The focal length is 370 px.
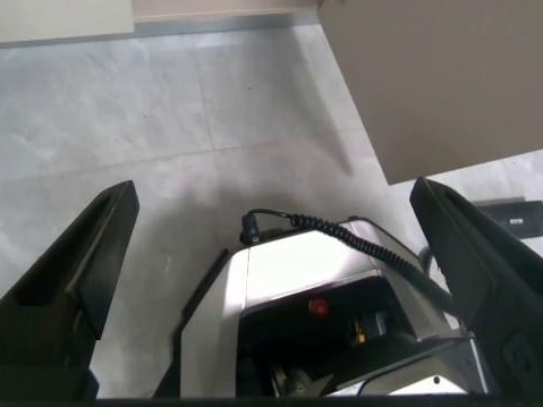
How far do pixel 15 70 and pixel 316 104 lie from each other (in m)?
0.634

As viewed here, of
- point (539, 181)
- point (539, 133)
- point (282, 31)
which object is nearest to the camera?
point (539, 133)

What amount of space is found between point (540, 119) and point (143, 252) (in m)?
0.687

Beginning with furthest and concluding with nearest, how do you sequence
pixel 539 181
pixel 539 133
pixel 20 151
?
1. pixel 539 181
2. pixel 20 151
3. pixel 539 133

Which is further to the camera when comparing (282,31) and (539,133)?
(282,31)

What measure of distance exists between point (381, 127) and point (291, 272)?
1.187 ft

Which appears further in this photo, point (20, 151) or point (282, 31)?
point (282, 31)

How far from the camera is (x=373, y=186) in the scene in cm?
91.4

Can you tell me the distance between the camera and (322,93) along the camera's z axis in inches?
34.59

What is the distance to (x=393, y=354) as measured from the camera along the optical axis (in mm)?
443

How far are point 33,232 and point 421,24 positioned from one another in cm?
77.3

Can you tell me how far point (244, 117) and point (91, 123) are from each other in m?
0.319

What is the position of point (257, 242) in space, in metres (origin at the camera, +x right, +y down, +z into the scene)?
(-0.023, 0.061, 0.580)

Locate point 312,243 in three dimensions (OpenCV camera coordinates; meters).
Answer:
(0.063, 0.063, 0.591)

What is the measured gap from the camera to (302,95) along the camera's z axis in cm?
86.3

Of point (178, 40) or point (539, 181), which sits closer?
point (178, 40)

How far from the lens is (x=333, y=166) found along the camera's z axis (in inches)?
34.86

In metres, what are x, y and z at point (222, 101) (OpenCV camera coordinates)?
(-0.108, -0.224, 0.809)

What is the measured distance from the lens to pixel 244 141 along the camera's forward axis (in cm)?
82.1

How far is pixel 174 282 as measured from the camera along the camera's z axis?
0.759 m

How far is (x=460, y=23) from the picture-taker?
0.524 m

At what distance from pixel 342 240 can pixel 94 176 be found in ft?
1.636

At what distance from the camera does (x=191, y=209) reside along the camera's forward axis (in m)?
0.779
